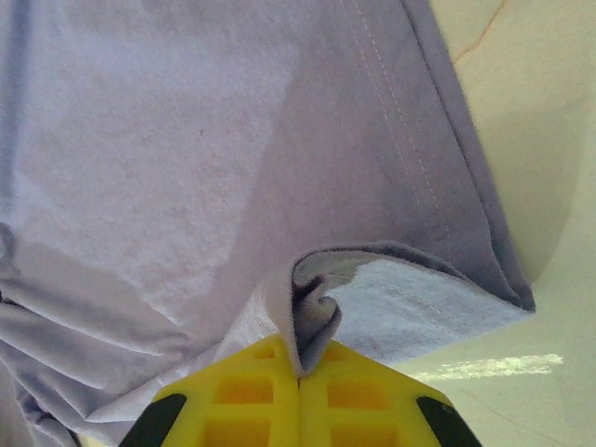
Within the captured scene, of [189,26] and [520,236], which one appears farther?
[189,26]

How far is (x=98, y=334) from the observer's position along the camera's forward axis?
267 mm

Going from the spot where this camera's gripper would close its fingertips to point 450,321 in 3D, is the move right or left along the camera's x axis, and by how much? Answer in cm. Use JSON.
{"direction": "right", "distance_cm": 5.8}

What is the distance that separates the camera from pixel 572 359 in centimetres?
12.9

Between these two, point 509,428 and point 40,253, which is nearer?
point 509,428

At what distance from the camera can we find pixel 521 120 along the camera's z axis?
0.124 meters

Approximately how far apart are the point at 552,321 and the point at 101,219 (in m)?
0.257

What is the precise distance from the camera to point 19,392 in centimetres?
33.6

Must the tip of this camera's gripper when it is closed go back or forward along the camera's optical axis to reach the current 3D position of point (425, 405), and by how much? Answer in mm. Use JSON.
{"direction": "back", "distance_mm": 33}

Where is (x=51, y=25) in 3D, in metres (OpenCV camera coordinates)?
(-0.160, -0.130, 0.237)

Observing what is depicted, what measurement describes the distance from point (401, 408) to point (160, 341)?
8.38 inches

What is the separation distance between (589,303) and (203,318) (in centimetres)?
18.2

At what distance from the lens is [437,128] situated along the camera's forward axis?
13.7cm

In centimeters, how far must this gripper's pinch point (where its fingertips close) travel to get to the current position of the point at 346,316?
6.1

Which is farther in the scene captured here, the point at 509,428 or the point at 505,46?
the point at 509,428

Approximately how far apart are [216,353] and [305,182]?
4.43 inches

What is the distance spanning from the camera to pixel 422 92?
137 millimetres

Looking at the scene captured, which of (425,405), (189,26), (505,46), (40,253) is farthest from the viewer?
(40,253)

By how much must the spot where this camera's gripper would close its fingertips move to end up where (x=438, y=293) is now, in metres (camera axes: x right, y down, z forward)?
(0.050, -0.008, 0.038)

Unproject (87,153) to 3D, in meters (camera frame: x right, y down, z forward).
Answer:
(-0.140, -0.047, 0.243)

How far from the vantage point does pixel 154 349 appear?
24.1 cm

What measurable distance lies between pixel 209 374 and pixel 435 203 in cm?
10.7

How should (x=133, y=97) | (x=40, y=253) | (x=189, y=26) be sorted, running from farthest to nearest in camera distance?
(x=40, y=253)
(x=133, y=97)
(x=189, y=26)

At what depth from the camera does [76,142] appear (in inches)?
9.71

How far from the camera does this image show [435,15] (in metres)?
0.131

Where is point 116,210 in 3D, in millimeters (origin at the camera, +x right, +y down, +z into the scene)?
(-117, -8, 238)
